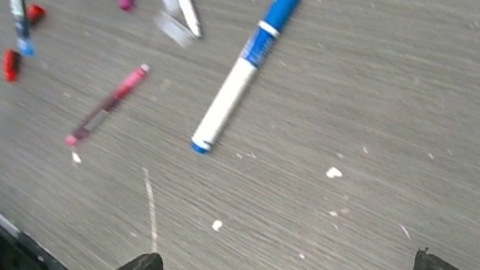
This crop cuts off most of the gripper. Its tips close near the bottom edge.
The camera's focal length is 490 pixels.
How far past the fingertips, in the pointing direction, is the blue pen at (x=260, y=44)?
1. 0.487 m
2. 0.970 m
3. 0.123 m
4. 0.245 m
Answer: 4. 0.245 m
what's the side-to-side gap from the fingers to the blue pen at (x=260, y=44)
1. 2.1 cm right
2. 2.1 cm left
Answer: 2. 2.1 cm left
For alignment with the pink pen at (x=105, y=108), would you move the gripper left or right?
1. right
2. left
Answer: 2. left
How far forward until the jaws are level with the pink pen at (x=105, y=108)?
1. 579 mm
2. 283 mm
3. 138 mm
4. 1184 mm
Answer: 2. 283 mm
